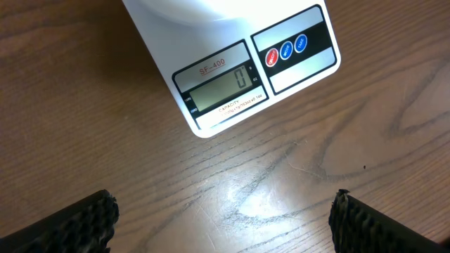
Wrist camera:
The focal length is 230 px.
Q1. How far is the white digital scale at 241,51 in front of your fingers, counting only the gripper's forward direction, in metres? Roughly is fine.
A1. 0.13 metres.

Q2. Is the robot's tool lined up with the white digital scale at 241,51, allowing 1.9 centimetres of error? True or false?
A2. False.

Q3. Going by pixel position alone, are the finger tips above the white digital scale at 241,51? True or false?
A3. False.

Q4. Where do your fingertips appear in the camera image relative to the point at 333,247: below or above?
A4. Above.

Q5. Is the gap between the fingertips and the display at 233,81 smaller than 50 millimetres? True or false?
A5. False.

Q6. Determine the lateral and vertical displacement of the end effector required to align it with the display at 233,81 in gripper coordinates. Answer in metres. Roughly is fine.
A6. Right: 0.01 metres and up: 0.02 metres.

